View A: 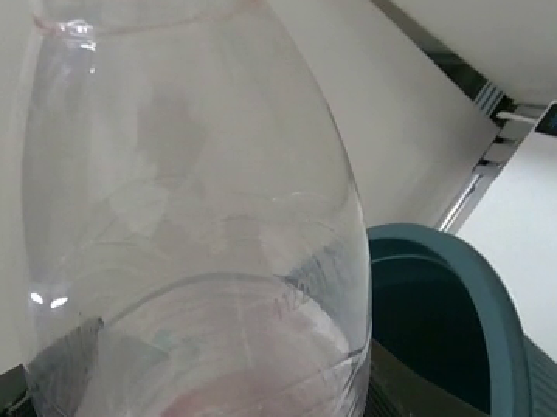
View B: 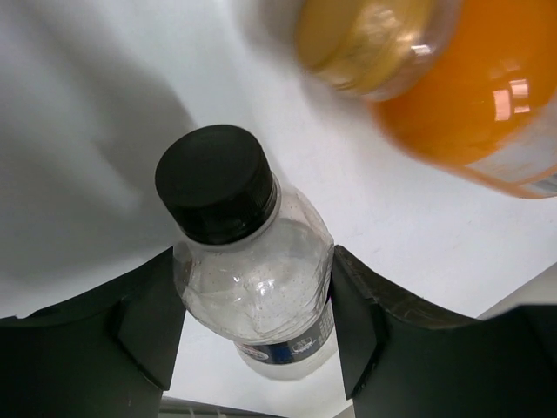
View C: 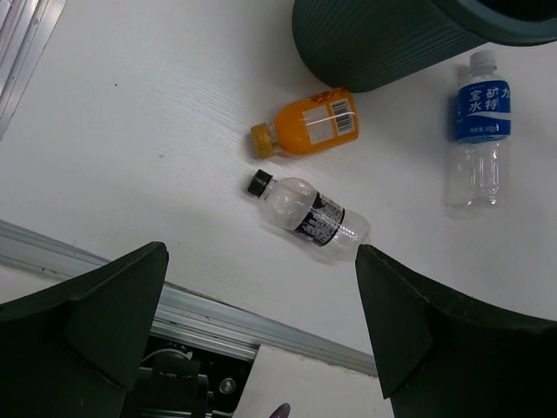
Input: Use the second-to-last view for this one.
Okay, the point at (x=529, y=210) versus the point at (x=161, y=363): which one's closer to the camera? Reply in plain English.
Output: Going with the point at (x=161, y=363).
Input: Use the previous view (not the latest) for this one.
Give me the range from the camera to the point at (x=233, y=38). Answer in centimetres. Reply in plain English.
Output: Roughly 10.4cm.
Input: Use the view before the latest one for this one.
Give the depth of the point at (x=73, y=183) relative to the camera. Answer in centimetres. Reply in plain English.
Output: 11.1cm.
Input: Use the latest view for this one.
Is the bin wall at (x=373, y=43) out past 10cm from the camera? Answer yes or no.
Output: yes
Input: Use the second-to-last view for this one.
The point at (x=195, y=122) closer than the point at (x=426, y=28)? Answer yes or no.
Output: no
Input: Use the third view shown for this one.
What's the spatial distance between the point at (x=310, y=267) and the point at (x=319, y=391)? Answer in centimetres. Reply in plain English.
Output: I get 16.7cm.
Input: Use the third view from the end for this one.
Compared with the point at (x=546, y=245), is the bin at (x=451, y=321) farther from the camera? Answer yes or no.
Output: no
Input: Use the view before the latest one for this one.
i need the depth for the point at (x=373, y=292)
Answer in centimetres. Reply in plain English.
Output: Maybe 9.1cm.
